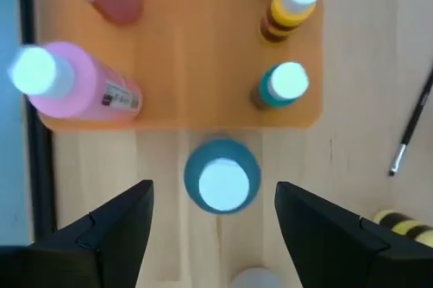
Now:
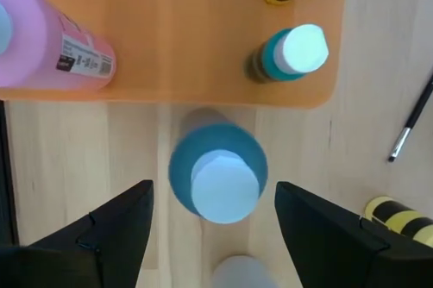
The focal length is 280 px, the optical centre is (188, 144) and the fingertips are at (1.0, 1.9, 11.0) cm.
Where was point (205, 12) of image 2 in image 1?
[214, 54]
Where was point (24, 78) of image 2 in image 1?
[80, 110]
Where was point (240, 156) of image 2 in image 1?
[236, 162]
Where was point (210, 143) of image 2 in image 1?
[213, 153]
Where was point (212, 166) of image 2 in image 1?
[214, 168]
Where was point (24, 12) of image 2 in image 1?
[82, 66]
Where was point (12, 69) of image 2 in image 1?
[73, 104]
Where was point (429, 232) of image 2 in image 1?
[429, 236]
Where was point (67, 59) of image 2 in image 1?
[108, 97]
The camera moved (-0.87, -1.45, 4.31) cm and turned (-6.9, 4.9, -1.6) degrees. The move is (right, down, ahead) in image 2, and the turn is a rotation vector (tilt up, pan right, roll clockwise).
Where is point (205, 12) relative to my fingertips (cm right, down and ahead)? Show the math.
In image 1: (214, 54)
Lens distortion: small, but the point shifts too little to triangulate reliably
Depth ≈ 25.0 cm
Right of the camera = (x - centre x) × depth / focal length = (205 - 188) × 25.0 / 280 = 1.5 cm
Down from the camera = (y - centre y) × depth / focal length = (12 - 144) × 25.0 / 280 = -11.8 cm
Offset = (right, down, depth) - fingertips = (1.5, -11.8, 25.0) - (1.0, 1.9, 11.0) = (0.5, -13.7, 14.0) cm
Between the fingers? no
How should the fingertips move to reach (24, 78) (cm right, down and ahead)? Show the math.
In image 1: (80, 110)
Lens distortion: small
Without the rotation = (80, 110) rotated by (6.9, -4.9, 1.6) degrees = (50, 70)
Parallax in x = 50 - 24 = 26 px
Pixels from centre = 50 - 188 = -138 px
Depth = (focal length × move right - pixels from centre × move ahead) / parallax = (280 × (-0.87) - (-138) × 4.31) / 26 = (-243.6 - (-594.78)) / 26 = 351.18 / 26 = 13.5 cm
Right of the camera = (x - centre x) × depth / focal length = (24 - 188) × 13.5 / 280 = -7.9 cm
Down from the camera = (y - centre y) × depth / focal length = (78 - 144) × 13.5 / 280 = -3.2 cm
Offset = (right, down, depth) - fingertips = (-7.9, -3.2, 13.5) - (1.0, 1.9, 11.0) = (-8.9, -5.1, 2.5) cm
Between the fingers? no
